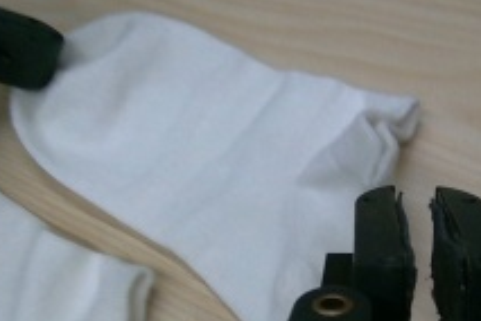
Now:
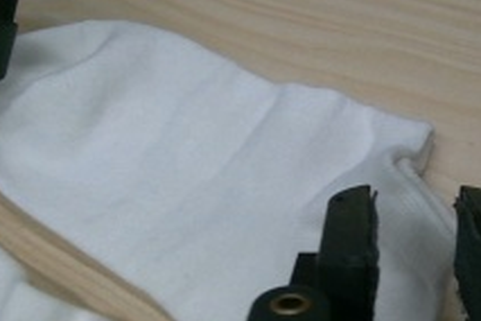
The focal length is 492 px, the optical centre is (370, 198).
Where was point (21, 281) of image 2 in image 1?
[44, 232]
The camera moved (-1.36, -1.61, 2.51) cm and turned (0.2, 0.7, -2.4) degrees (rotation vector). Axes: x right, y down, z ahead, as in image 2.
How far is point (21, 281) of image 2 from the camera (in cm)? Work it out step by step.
In image 1: (44, 232)
Lens distortion: small
With the camera's turn undone = (44, 232) rotated by (-0.2, -0.7, 2.4) degrees = (34, 220)
Parallax in y = 220 - 281 = -61 px
Pixels from centre = 220 - 198 = 22 px
Depth = (focal length * move down - pixels from centre * move ahead) / parallax = (492 * (-1.61) - 22 * 2.51) / (-61) = (-792.12 - 55.22) / (-61) = -847.34 / (-61) = 13.9 cm
